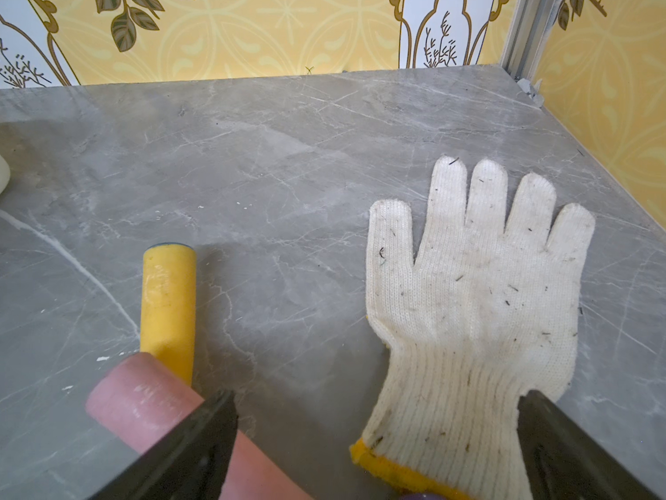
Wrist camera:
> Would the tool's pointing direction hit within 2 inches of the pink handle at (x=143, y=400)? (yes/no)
No
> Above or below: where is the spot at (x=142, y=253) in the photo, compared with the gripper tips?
The spot at (x=142, y=253) appears above the gripper tips in the photo.
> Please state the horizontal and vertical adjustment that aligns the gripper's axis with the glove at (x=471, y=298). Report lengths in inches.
Move the gripper 2.5 inches to the right and 1.0 inches down.
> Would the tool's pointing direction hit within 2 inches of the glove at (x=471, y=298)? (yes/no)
No
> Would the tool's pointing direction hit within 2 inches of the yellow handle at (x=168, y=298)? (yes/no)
No
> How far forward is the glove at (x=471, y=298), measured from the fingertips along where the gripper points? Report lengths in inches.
About 3.4 inches, forward only.
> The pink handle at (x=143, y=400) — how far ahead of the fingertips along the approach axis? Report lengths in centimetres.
1.2 centimetres from the fingertips.
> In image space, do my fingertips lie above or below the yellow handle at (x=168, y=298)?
In the image, the fingertips are below the yellow handle at (x=168, y=298).
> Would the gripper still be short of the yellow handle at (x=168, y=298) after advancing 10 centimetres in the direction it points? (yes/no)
No
